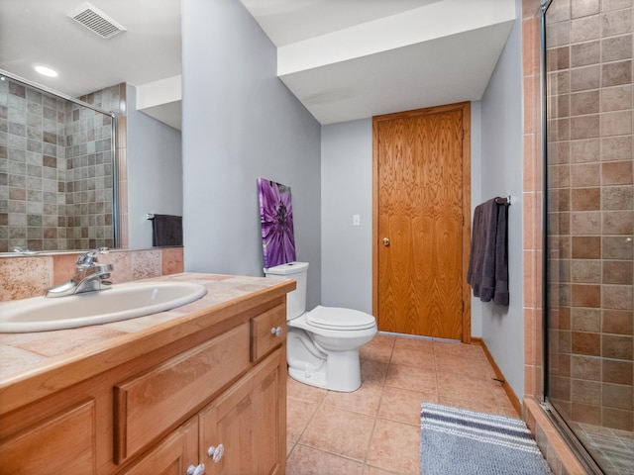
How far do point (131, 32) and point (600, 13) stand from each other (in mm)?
1963

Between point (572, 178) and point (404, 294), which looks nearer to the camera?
point (572, 178)

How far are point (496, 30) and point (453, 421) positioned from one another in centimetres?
212

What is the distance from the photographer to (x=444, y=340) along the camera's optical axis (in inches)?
97.0

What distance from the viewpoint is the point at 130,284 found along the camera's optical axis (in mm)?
927

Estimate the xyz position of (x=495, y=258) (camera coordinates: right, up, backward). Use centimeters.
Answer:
(108, -13, -170)

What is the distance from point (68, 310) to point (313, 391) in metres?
1.37

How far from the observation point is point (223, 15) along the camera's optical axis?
1479 millimetres

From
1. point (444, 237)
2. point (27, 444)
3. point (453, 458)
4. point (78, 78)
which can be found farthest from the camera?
point (444, 237)

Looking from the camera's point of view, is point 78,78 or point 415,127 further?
point 415,127

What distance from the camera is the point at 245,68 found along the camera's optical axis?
1658 mm

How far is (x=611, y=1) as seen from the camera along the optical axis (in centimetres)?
121

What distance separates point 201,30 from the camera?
133cm

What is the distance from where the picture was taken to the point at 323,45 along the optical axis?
189cm

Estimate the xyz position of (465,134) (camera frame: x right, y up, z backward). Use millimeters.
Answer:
(1267, 886, -2400)

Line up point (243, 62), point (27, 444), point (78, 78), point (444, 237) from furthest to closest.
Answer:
point (444, 237)
point (243, 62)
point (78, 78)
point (27, 444)

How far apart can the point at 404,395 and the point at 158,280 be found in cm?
147

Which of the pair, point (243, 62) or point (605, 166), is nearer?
point (605, 166)

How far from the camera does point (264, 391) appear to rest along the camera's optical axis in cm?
86

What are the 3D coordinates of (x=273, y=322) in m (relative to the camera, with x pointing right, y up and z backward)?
(-0.14, -0.28, -0.93)

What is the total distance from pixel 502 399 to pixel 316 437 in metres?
1.10

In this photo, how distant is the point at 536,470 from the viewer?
3.67ft

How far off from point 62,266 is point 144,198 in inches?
14.2
